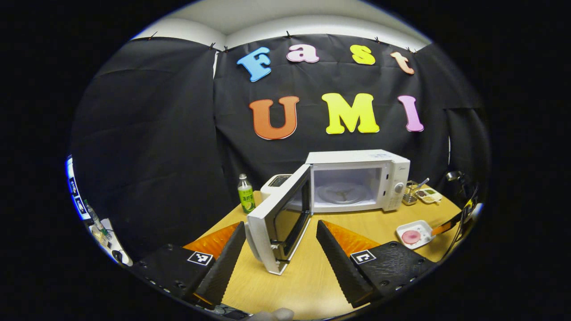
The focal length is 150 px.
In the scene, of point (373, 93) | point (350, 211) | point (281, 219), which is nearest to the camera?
point (281, 219)

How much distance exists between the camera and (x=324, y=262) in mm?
272

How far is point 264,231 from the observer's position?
20.1 centimetres

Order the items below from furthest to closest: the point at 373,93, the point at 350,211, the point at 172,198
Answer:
the point at 373,93, the point at 172,198, the point at 350,211

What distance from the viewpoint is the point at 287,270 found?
256mm

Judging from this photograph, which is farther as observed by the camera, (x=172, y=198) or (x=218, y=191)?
(x=218, y=191)

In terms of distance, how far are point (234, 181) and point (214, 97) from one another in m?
0.646

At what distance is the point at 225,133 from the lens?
80.1 cm

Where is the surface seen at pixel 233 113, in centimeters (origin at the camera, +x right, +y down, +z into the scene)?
(-31.1, -34.1, 79.1)

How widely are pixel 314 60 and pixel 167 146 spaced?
1060 millimetres

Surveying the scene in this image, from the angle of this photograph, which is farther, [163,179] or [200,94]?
[200,94]

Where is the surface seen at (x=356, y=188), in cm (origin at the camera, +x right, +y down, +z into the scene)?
(33.7, 13.9, 59.8)

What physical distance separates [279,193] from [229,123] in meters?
0.701

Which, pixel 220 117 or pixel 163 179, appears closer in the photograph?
pixel 163 179

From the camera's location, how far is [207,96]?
69.7 centimetres

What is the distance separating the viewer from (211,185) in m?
0.787

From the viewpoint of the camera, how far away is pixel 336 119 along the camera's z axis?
762mm

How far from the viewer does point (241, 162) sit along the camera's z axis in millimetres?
860

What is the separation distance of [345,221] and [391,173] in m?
0.258

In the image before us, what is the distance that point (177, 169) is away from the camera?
62.0 centimetres

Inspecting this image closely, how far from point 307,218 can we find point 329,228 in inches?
14.84

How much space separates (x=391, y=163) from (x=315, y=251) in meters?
0.406

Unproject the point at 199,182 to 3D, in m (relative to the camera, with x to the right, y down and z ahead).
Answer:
(-0.503, 0.132, 0.725)
